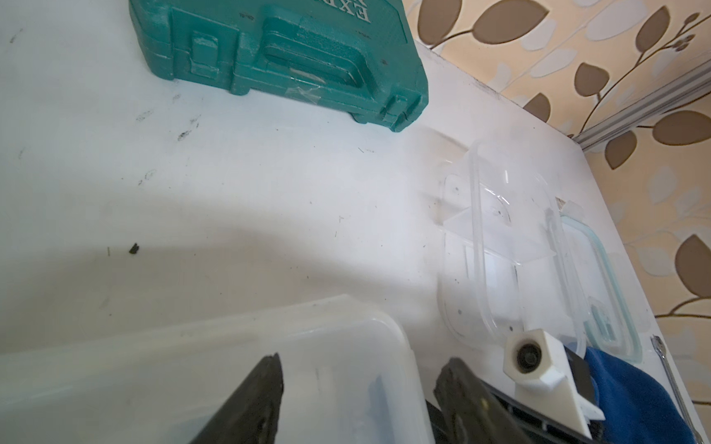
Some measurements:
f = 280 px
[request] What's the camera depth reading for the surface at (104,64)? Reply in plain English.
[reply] The distance between the camera and the surface at (104,64) comes out to 7.2 inches.
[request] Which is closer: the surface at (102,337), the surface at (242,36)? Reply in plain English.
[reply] Of the surface at (102,337) and the surface at (242,36), the shallower in depth is the surface at (102,337).
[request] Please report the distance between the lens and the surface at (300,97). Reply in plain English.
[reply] The distance between the camera and the surface at (300,97) comes out to 9.1 inches.
